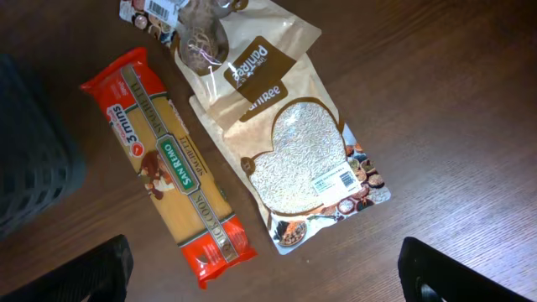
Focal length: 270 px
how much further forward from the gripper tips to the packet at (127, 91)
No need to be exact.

Roughly 27 cm

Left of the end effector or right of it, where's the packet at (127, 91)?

Left

